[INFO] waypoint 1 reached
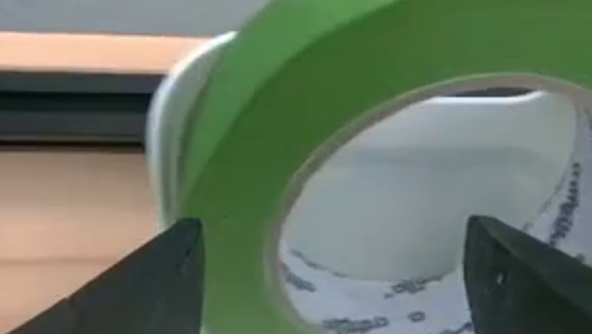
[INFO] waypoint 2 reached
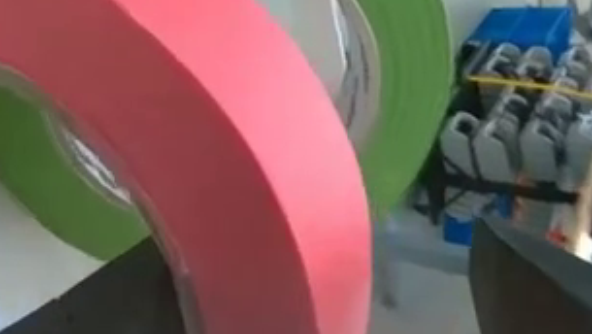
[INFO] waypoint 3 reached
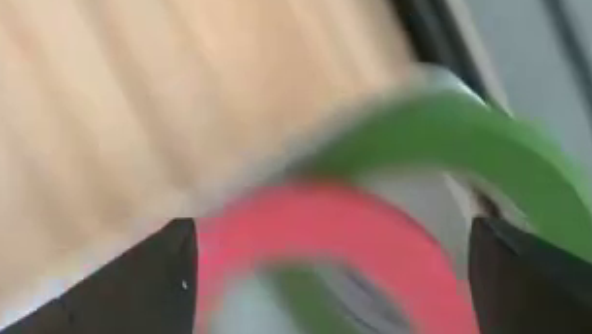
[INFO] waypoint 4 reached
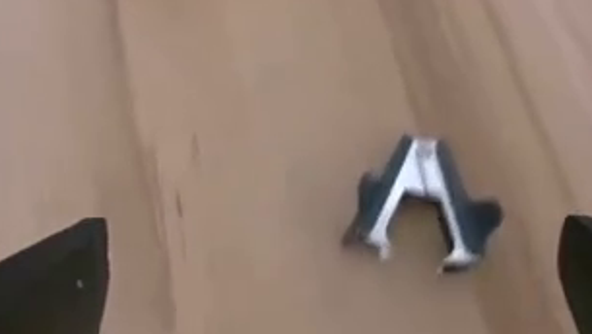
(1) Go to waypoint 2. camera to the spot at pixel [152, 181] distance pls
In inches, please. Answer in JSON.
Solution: {"value_in": 3.2}
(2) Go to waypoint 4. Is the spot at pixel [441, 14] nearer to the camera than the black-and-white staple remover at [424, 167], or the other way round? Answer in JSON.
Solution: {"value": "black-and-white staple remover at [424, 167]"}
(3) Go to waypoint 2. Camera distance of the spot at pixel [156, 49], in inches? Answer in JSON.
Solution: {"value_in": 2.9}
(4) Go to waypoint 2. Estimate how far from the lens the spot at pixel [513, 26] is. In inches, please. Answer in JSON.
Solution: {"value_in": 128.8}
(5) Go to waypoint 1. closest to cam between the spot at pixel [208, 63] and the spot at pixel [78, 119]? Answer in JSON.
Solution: {"value": "spot at pixel [208, 63]"}
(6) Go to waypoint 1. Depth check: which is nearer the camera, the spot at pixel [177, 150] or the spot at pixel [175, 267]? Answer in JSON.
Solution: {"value": "spot at pixel [175, 267]"}
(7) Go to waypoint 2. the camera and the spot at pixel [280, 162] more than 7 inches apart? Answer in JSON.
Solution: {"value": false}
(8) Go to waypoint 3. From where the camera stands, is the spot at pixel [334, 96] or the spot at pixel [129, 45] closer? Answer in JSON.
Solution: {"value": "spot at pixel [129, 45]"}
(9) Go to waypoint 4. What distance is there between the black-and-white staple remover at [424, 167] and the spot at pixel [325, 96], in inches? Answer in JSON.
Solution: {"value_in": 2.1}
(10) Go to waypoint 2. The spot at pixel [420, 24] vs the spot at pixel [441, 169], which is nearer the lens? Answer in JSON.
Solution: {"value": "spot at pixel [420, 24]"}
